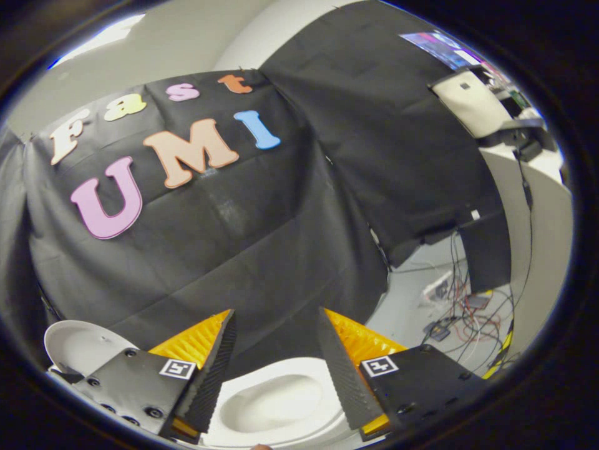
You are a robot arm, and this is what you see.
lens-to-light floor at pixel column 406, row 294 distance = 81 centimetres
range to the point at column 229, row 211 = 74 centimetres
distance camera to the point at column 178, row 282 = 57 centimetres
